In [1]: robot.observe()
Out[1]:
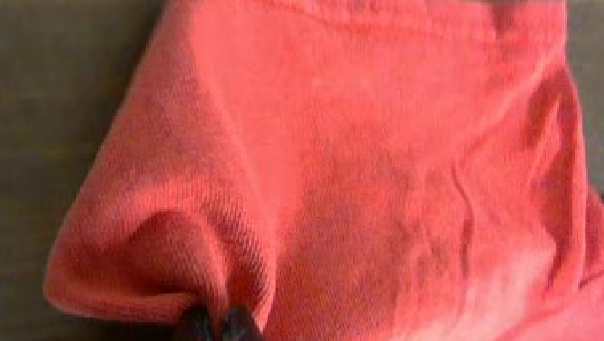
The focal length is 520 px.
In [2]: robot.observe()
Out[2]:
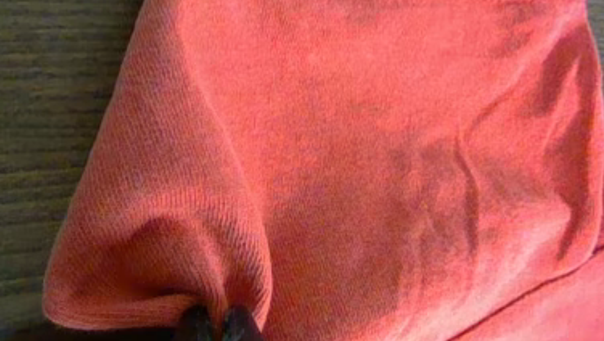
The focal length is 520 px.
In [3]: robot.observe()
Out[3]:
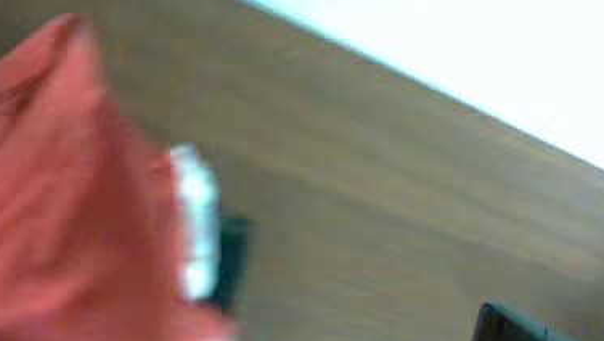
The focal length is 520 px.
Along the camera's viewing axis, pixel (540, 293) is 22 inches out.
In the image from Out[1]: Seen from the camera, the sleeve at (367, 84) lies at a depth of 6 inches.
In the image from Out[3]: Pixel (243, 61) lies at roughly 17 inches from the camera.
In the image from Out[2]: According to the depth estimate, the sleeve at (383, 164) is 6 inches from the camera.
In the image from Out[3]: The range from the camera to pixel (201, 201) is 11 inches.
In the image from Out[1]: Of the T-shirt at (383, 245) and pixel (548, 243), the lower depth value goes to the T-shirt at (383, 245).
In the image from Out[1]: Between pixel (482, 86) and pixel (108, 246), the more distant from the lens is pixel (482, 86).
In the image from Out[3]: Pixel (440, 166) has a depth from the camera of 21 inches.
